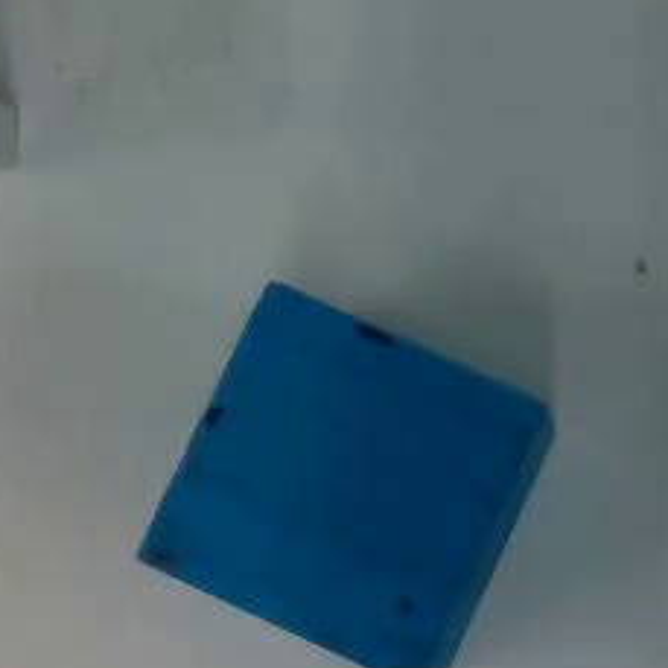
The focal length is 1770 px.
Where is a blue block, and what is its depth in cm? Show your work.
Position in the image: (354, 479)
Edge pixels: (204, 418), (500, 556)
Apparent size = √((500 − 204)² + (556 − 418)²) = 327 px
Physical size ≈ 5.2 cm
Distance = focal length × physical size ÷ apparent size = 1770 × 5.2 ÷ 327 = 28.1 cm
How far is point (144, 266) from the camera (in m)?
0.340
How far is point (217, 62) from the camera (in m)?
0.345
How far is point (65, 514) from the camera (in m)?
0.333
